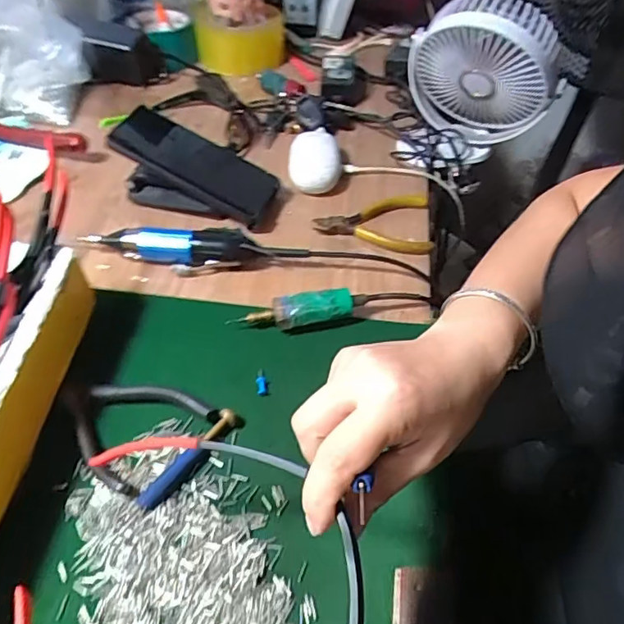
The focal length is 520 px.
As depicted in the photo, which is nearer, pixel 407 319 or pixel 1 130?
pixel 407 319

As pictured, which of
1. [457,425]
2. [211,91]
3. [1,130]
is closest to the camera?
[457,425]

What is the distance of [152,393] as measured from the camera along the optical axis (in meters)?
0.39

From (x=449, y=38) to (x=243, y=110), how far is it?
0.28 m

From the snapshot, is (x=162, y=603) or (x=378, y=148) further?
(x=378, y=148)

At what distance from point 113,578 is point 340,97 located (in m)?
0.62

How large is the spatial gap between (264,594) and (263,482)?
7.0 centimetres

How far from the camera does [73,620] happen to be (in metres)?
0.30

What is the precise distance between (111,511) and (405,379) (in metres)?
0.23

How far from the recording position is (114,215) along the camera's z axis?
546 millimetres

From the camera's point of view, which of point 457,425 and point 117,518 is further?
point 117,518

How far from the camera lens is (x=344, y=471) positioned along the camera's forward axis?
0.22 m

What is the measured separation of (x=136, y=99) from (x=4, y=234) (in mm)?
443

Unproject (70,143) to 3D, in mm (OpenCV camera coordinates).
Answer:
(-274, -192, 587)

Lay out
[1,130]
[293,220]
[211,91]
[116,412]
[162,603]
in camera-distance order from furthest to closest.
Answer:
1. [211,91]
2. [1,130]
3. [293,220]
4. [116,412]
5. [162,603]

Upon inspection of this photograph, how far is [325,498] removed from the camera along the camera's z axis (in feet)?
0.72

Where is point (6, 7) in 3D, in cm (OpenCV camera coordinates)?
(-38.5, -38.2, 65.2)

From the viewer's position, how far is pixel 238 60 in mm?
833

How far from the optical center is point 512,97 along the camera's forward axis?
0.58 metres

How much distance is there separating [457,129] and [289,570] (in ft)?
1.75

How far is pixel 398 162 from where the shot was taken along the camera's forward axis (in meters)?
0.61

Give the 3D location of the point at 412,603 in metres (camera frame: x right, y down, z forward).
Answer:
(0.059, 0.173, 0.306)

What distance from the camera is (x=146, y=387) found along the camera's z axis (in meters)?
0.39
